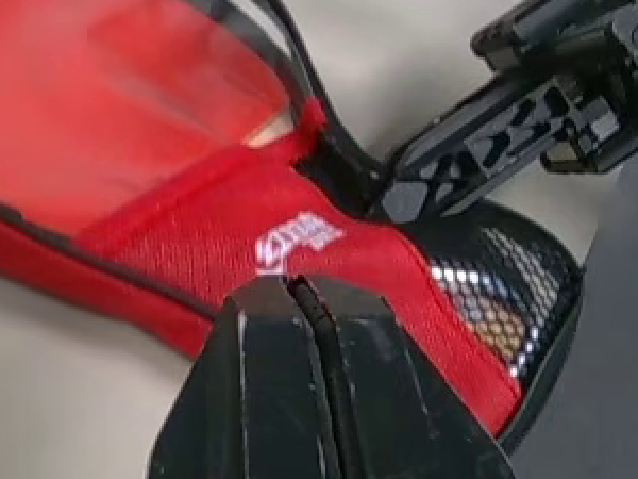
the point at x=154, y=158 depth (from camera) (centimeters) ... 25.6
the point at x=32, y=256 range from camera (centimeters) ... 20.9
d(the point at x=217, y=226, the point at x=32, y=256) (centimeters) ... 5.2
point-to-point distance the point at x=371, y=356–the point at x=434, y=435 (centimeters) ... 1.0
